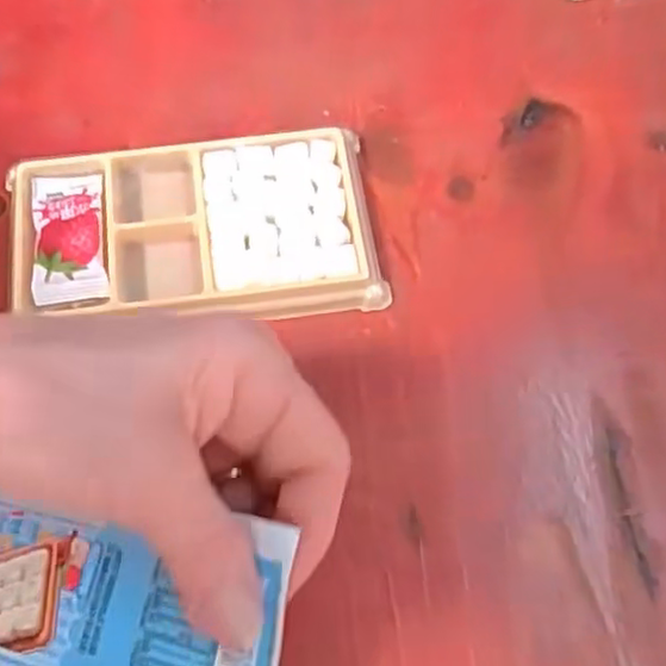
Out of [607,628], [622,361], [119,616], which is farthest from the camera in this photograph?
[622,361]

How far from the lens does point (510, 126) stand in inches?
12.40

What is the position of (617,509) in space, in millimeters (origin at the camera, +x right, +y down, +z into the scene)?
(92, 58, 250)

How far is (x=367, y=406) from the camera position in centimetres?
26.1

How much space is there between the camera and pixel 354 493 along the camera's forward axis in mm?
247

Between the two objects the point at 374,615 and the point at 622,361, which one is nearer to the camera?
the point at 374,615

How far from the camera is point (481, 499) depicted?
0.248 m

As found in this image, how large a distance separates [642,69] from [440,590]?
234 millimetres

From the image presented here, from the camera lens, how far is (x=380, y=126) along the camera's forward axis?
31.2cm

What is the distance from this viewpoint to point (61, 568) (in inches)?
8.23

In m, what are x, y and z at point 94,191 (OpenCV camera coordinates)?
(-0.092, -0.055, 0.286)

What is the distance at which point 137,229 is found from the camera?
10.94 inches

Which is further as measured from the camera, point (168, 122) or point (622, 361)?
point (168, 122)

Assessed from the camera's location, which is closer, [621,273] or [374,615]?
[374,615]

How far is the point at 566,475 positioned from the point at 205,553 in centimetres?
12.8

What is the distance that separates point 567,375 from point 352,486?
8.4 centimetres

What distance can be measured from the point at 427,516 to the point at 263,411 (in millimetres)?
83

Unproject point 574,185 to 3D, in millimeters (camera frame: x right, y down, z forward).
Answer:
(94, -58, 301)

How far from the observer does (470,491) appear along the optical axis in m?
0.249

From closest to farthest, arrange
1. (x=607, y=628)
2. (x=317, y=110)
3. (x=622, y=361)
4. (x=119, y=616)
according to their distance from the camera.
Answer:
(x=119, y=616) < (x=607, y=628) < (x=622, y=361) < (x=317, y=110)

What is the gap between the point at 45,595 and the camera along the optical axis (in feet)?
0.681

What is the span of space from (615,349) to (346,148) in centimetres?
12.6

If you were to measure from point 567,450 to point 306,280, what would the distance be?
10.6 cm
